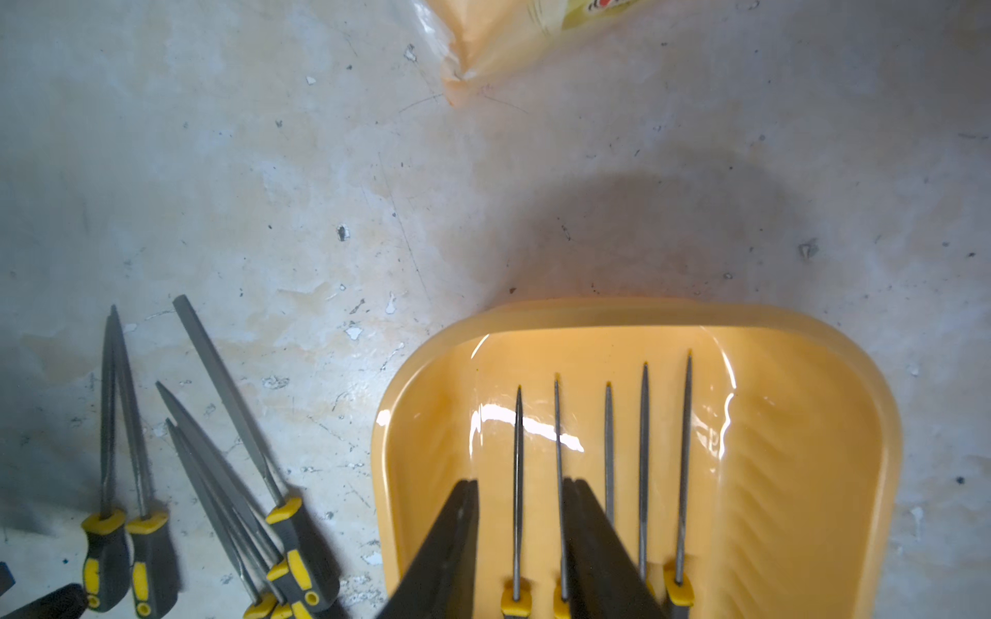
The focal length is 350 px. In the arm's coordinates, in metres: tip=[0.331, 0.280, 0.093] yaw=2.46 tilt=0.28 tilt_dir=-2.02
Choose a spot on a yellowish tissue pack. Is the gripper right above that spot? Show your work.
Yellowish tissue pack: pixel (509, 37)
Going straight down, the gripper lands at: (521, 378)
Offset right in the image ≈ -0.005 m
Offset up in the image ≈ 0.125 m
Image right, in the arm's axes = (cos(yaw), sin(yaw)) = (cos(2.46), sin(2.46)) = (-0.777, 0.630)
Image up, in the arm's axes = (-sin(yaw), cos(yaw)) = (-0.630, -0.777)
Move = offset right × image right + offset up × image up = -0.005 × (-0.777, 0.630) + 0.125 × (-0.630, -0.777) = (-0.075, -0.100) m
Goal = tip + move = (0.331, 0.280) + (-0.075, -0.100) = (0.256, 0.180) m
Length of the move = √((-0.075)² + (-0.100)²) = 0.125 m
Lined up (within 0.02 m)? 0.125 ≥ 0.02, so no
